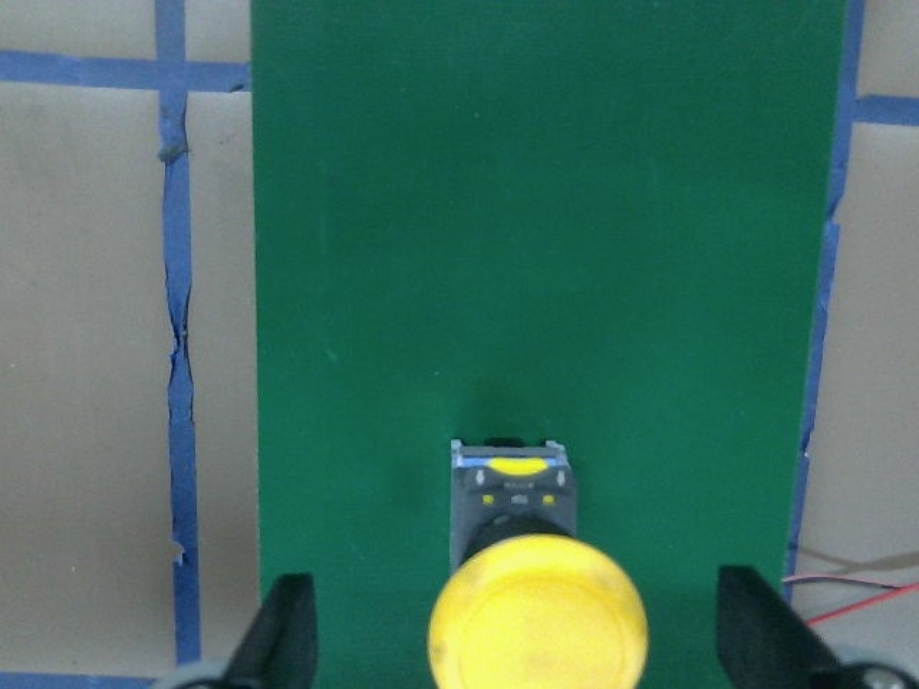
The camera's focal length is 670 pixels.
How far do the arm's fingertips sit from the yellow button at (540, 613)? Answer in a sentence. The straight-line distance between the gripper tips and the yellow button at (540, 613) is 2.4 centimeters.
